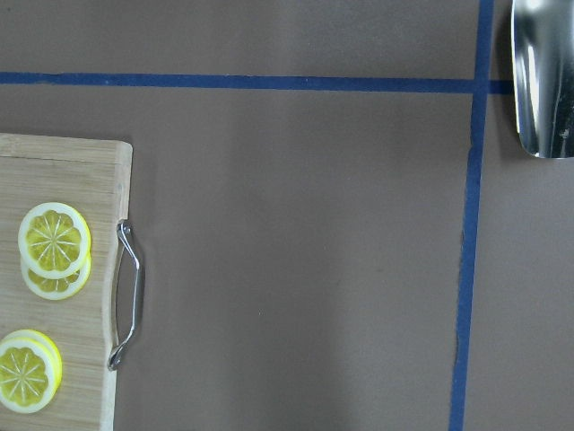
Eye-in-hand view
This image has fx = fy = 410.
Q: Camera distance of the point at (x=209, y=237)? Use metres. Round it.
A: Somewhere near 0.33 m.
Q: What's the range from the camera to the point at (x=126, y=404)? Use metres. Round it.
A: 0.34 m.
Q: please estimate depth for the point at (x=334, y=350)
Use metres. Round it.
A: 0.32 m from the camera.
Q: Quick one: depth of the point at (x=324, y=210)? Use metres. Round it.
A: Roughly 0.32 m from the viewpoint.
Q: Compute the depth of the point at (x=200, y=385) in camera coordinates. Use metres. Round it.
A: That's 0.33 m.
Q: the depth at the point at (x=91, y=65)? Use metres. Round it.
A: Maybe 0.34 m.
